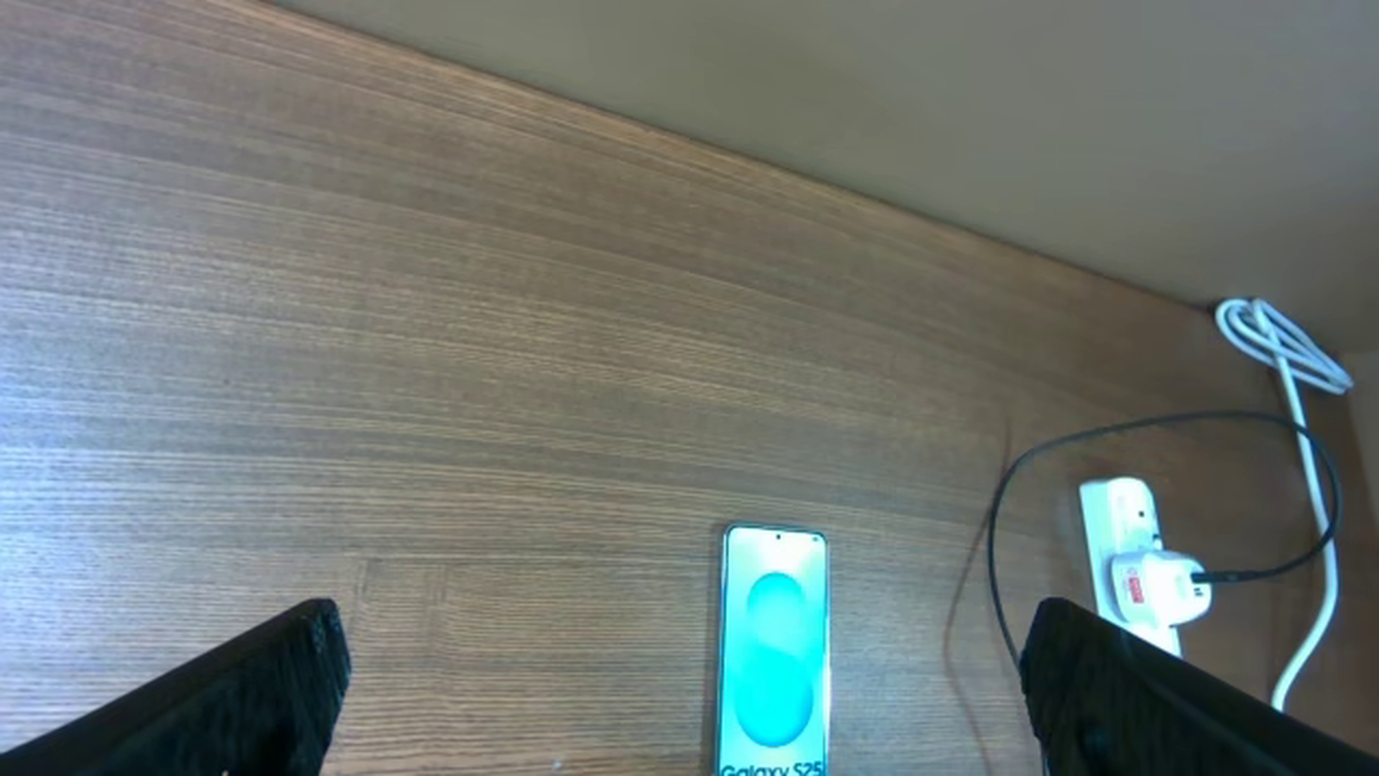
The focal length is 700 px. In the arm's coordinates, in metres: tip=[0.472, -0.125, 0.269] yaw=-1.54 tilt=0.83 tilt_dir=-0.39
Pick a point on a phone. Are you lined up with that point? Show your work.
Phone: at (772, 632)
Spot straight below the gripper: (452, 604)
Offset right in the image ≈ 0.176 m
Offset up in the image ≈ -0.015 m
Image right, in the arm's axes = (cos(yaw), sin(yaw)) = (cos(-1.54), sin(-1.54)) = (0.031, -1.000)
Image up, in the arm's axes = (-sin(yaw), cos(yaw)) = (1.000, 0.031)
Move = offset right · image right + offset up · image up = 0.176 · (0.031, -1.000) + (-0.015) · (1.000, 0.031) = (-0.010, -0.176) m
Goal = tip + move = (0.472, -0.125) + (-0.010, -0.176) = (0.462, -0.301) m
Distance to move = √((-0.010)² + (-0.176)²) = 0.176 m
Lined up (within 0.02 m)? 0.176 ≥ 0.02, so no
